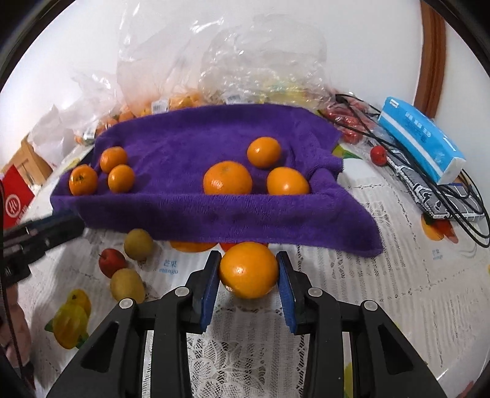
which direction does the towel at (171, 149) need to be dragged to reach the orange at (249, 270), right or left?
right
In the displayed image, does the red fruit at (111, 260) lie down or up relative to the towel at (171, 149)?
down
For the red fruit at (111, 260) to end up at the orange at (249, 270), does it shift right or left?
right
